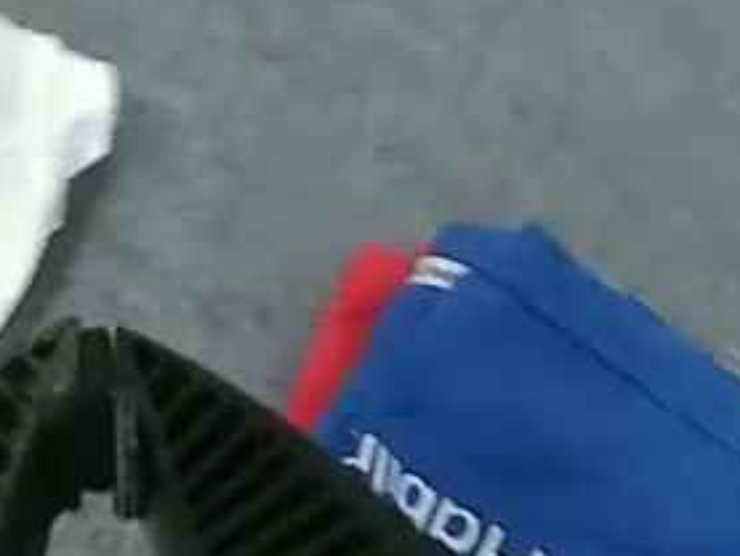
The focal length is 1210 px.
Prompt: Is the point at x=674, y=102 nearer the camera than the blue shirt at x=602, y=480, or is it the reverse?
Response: the blue shirt at x=602, y=480

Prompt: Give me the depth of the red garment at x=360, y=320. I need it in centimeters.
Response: 41.2cm

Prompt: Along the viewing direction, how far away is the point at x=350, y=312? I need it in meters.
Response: 0.415m

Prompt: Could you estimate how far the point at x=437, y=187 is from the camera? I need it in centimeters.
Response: 47.3cm

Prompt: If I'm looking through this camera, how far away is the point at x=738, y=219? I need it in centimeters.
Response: 55.5cm

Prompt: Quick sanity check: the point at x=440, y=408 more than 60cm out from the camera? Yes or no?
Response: no

